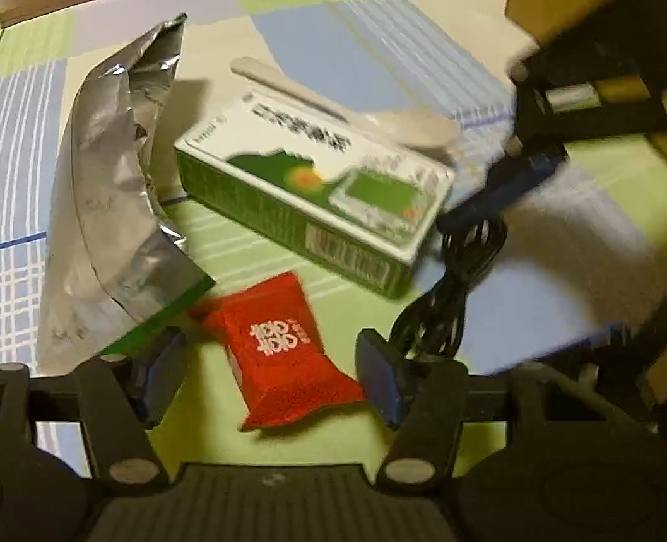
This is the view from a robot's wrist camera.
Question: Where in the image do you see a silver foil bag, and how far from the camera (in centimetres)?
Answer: (112,194), 13.6 centimeters

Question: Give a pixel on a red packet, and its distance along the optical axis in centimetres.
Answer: (283,349), 14.4 centimeters

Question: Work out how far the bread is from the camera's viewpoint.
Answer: no bread in view

